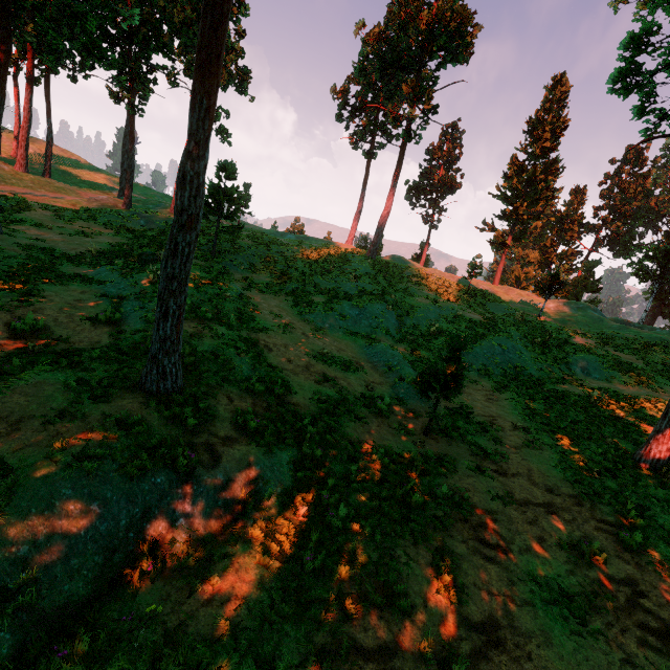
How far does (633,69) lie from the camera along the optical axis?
1139 centimetres

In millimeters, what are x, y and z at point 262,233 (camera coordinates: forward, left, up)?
(36875, 8009, 11120)

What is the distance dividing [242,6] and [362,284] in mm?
27768

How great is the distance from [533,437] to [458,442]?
11.7ft

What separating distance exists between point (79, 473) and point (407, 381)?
1102 centimetres

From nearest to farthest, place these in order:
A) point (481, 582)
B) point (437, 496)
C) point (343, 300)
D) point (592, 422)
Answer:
point (481, 582)
point (437, 496)
point (592, 422)
point (343, 300)

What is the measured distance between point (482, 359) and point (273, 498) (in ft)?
51.2

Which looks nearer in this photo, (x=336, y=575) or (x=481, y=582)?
(x=336, y=575)

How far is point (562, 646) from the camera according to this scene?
5742 millimetres

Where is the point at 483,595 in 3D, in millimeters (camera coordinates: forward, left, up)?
(6309, -2790, -4899)

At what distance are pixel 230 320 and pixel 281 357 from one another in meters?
2.86

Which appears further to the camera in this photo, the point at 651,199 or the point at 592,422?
the point at 651,199

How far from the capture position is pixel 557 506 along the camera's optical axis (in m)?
9.35

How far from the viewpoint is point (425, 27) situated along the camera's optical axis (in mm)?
26812

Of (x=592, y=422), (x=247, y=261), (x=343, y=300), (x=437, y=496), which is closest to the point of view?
(x=437, y=496)

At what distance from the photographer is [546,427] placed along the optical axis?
13.2 metres

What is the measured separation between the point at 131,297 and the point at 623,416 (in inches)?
848

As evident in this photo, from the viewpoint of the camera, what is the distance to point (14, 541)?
14.7 ft

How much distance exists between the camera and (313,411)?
10469 millimetres

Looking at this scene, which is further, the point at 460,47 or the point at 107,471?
the point at 460,47

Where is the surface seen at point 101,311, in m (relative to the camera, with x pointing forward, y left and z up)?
(11.62, 8.11, 0.82)

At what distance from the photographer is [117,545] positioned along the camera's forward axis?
5.22 metres

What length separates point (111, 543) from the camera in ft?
17.0
